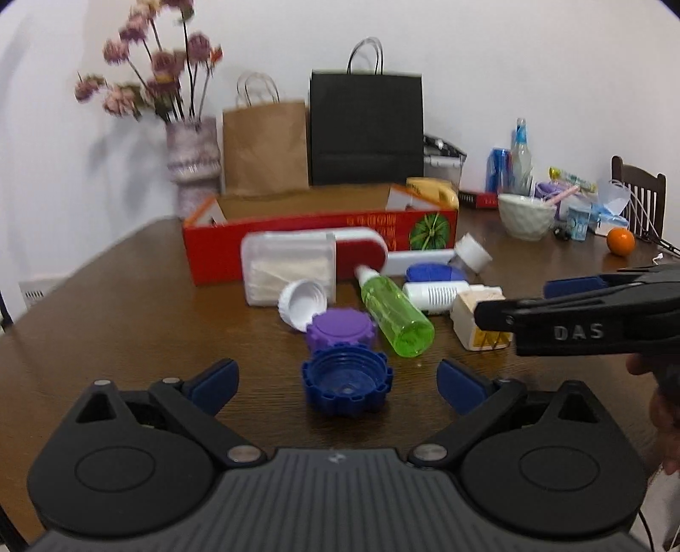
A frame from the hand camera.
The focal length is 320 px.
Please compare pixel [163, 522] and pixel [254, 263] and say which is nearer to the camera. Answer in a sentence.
Pixel [163, 522] is closer.

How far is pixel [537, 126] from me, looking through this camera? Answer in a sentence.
That's 29.3 in.

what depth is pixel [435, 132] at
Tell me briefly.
About 29.5 in from the camera.

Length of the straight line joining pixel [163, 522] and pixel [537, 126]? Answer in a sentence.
My estimate is 42.8 in.

